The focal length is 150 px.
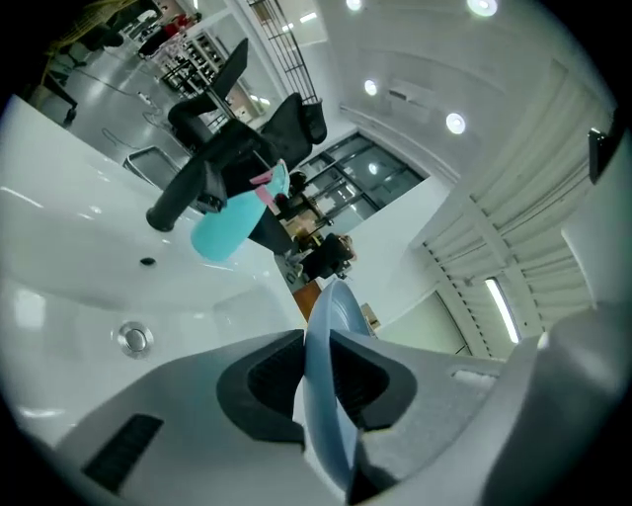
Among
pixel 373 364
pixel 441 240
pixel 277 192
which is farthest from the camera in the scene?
pixel 441 240

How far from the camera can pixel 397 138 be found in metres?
3.510

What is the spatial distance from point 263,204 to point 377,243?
3391 millimetres

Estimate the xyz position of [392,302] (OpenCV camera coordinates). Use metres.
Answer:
(1.692, 1.044, 2.939)

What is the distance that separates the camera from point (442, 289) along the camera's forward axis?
269.0 cm

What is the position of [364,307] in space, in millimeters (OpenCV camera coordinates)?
(1101, 1158, 3061)

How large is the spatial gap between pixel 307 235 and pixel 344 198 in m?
1.669

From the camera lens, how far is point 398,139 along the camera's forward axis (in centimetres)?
351.4

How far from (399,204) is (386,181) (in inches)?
40.02

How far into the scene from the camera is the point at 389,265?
3.098 m

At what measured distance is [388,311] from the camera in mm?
2926

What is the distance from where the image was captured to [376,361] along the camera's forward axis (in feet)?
0.204

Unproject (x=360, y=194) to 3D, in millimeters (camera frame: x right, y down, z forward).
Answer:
(1305, -1698, 3914)

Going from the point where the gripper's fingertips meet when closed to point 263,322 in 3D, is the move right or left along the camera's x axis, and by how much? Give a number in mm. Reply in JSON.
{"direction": "left", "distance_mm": 114}

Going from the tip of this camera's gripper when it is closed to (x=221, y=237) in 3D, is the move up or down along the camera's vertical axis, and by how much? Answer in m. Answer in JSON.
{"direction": "up", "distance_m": 0.082}

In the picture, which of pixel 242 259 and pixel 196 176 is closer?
pixel 196 176

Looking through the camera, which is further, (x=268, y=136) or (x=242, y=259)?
(x=268, y=136)

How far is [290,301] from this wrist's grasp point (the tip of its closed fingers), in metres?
0.325

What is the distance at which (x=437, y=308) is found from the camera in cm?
272.0

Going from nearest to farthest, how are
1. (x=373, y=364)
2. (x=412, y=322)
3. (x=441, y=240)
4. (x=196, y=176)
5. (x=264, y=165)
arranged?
1. (x=373, y=364)
2. (x=196, y=176)
3. (x=264, y=165)
4. (x=441, y=240)
5. (x=412, y=322)

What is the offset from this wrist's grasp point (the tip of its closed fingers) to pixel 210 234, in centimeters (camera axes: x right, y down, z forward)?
(-18.2, -8.7, 11.2)

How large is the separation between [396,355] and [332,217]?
4.086 metres

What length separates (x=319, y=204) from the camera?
4.169 meters

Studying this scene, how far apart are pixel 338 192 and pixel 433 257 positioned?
300.1 centimetres

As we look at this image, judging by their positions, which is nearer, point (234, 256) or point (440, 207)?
point (234, 256)

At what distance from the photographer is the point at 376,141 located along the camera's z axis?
403.1 centimetres

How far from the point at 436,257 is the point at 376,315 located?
1.836m
